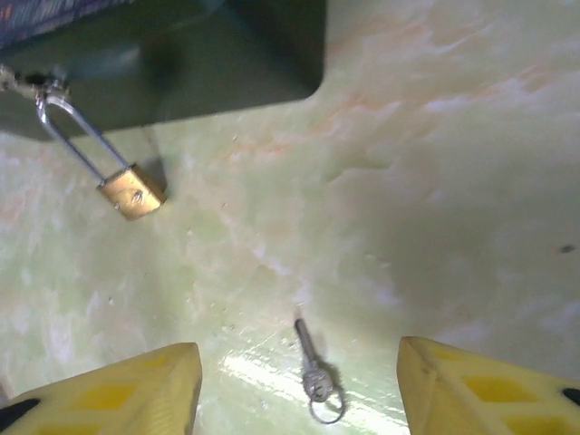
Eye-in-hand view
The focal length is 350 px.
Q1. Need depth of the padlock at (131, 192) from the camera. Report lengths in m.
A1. 0.188

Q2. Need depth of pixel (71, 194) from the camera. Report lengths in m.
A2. 0.244

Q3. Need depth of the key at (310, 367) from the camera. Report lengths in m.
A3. 0.153

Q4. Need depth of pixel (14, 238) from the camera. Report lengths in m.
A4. 0.271

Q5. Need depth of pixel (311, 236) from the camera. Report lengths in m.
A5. 0.159

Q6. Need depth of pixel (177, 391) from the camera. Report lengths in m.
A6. 0.078

